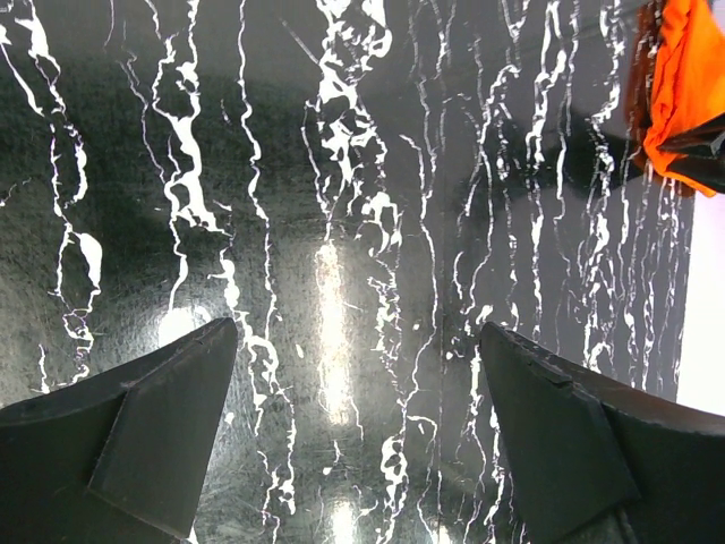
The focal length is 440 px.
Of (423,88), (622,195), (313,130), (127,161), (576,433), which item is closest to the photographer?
(576,433)

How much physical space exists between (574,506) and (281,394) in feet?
0.749

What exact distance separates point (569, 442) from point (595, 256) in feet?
1.529

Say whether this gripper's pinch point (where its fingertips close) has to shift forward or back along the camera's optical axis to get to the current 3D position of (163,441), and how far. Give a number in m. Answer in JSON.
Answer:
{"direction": "back", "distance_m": 0.053}

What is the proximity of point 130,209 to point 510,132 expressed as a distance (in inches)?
12.26

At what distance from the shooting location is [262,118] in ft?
0.856

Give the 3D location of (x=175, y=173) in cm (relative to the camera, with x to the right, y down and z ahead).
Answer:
(-10.2, -5.5, 23.7)

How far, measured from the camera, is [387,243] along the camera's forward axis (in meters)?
0.325

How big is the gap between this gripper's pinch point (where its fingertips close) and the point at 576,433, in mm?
78

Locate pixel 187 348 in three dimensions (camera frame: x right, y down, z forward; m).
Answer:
(-0.045, 0.018, 0.111)

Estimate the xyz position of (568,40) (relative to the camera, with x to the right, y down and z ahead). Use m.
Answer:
(0.196, -0.227, 0.421)

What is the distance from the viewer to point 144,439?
8.8cm

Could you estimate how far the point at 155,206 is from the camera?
234mm

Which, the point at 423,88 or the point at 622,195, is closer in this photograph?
the point at 423,88

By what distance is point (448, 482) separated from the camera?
397 millimetres

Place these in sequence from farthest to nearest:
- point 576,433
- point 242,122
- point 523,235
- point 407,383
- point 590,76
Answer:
point 590,76 > point 523,235 > point 407,383 > point 242,122 > point 576,433

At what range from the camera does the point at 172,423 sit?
0.330 ft

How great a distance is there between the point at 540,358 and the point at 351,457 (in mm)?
254

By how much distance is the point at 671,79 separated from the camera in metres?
0.534

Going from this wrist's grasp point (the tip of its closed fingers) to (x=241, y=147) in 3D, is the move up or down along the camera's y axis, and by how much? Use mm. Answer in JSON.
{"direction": "up", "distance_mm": 94}

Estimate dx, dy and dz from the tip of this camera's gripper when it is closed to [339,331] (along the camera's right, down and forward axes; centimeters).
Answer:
(-1.6, 1.9, 16.1)

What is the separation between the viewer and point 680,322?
66.1 centimetres

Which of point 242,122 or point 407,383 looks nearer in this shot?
point 242,122

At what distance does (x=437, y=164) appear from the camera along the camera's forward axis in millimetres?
345

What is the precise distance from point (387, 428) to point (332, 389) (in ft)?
0.222

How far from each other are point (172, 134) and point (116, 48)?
0.150 feet
